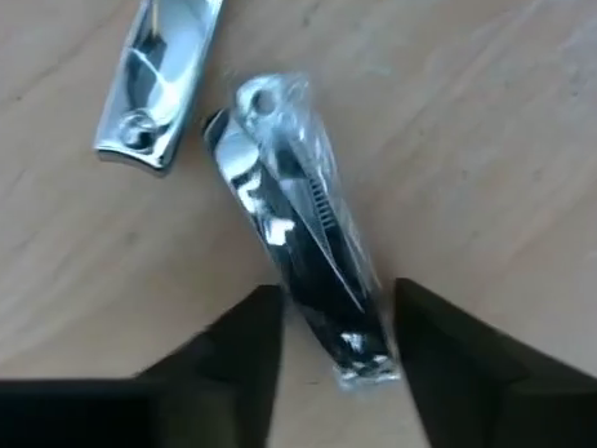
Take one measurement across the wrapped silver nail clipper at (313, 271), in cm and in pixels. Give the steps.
Real size ≈ 7.7 cm
Edge pixels: (245, 81), (353, 382)
Apparent size = sqrt((353 - 245)^2 + (382 - 81)^2) = 320 px
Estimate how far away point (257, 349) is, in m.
0.07
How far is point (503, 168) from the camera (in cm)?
10.3
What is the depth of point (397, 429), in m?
0.12
